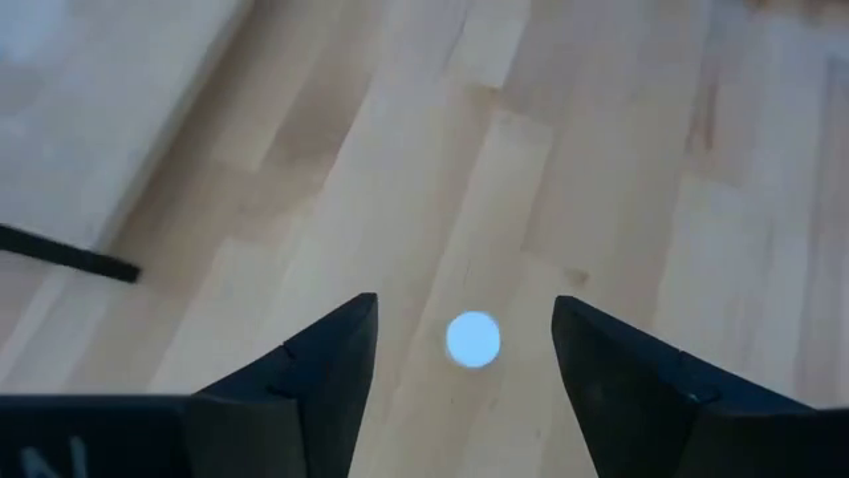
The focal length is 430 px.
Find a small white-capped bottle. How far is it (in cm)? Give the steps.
Location: (474, 337)
Edges: (472, 311), (472, 368)
Span in pixels = 368 - 311 = 57 px
True span ≈ 3.5 cm
Depth = focal length · true span / span in pixels = 430 · 3.5 / 57 = 26.4 cm
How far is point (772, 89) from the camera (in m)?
0.327
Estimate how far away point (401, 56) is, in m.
0.325
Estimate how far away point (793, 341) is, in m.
0.272
